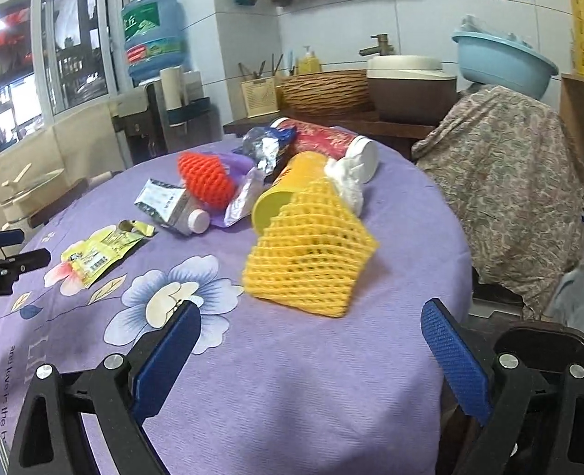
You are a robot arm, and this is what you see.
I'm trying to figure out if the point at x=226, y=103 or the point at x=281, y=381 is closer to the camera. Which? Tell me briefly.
The point at x=281, y=381 is in front.
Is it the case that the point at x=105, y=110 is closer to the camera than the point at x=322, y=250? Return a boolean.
False
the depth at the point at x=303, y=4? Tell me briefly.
It's roughly 987 mm from the lens.
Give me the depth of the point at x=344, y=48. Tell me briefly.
Roughly 1023 mm.
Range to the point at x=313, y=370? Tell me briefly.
Roughly 168 mm.
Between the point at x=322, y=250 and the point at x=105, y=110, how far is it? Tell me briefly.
I'd say 1343 mm.
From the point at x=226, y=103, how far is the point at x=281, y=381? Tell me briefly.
About 1126 mm apart.
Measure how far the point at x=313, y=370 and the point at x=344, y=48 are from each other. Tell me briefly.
About 1264 mm.
